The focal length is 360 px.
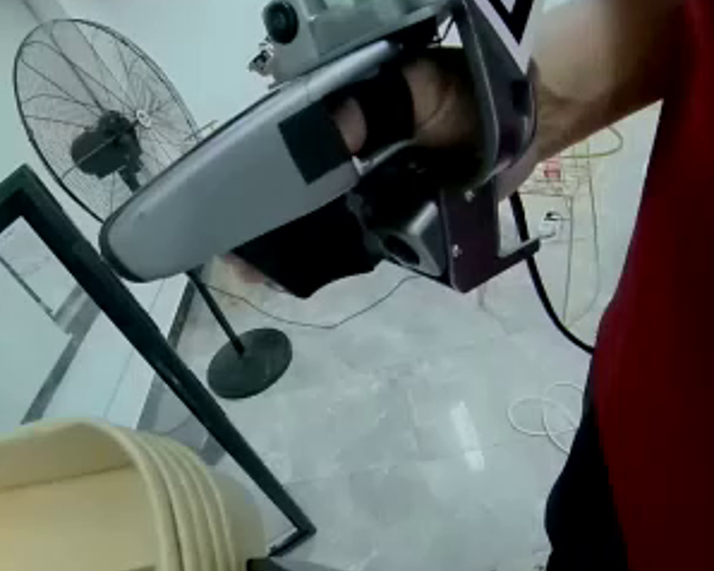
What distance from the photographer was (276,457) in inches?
46.42

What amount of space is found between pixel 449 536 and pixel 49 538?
3.446 ft

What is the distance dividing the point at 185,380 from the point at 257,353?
1132 mm

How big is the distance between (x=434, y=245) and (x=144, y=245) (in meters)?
0.106

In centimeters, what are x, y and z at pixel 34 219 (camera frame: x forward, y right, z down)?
(32.9, -36.8, -10.7)

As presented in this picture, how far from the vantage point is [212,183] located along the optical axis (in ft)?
0.324

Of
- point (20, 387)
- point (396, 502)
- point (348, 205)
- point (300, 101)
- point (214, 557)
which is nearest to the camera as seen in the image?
point (214, 557)

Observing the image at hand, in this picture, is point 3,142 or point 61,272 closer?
point 61,272

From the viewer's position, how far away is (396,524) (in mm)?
928

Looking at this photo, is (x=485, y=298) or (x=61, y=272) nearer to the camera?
(x=61, y=272)

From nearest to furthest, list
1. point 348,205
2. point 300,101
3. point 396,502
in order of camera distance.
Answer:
1. point 300,101
2. point 348,205
3. point 396,502

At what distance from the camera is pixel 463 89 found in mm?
130

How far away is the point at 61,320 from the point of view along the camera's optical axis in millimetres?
400

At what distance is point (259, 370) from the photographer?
1538 millimetres

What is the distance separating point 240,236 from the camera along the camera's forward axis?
0.108 m

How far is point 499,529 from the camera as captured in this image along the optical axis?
0.876 m

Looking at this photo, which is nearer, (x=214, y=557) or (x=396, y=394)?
(x=214, y=557)

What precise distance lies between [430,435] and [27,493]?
1.195 m

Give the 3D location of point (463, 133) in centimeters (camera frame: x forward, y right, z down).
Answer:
(13.9, 4.0, -5.4)

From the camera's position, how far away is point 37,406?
15.84 inches

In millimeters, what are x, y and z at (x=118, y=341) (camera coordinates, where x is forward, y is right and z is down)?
(477, -365, 74)

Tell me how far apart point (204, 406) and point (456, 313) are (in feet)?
4.040

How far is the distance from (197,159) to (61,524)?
0.151 m
